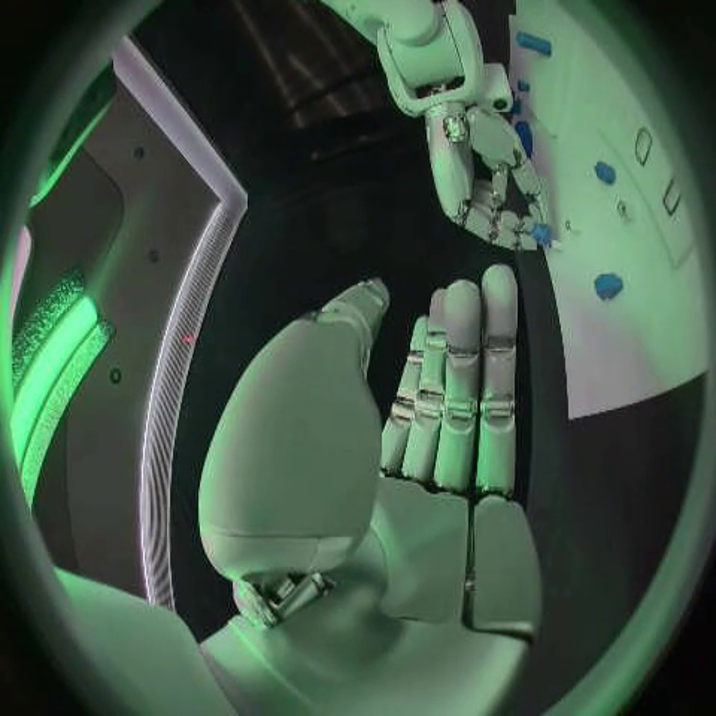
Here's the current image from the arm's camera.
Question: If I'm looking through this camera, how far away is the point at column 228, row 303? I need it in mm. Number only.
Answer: 1020

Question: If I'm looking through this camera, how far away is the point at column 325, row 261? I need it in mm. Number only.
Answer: 837

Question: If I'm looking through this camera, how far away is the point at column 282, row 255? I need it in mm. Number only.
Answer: 951

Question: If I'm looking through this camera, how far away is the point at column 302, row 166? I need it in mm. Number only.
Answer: 1185

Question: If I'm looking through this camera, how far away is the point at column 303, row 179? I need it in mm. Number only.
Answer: 1114

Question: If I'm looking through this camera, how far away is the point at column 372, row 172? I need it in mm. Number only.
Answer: 920

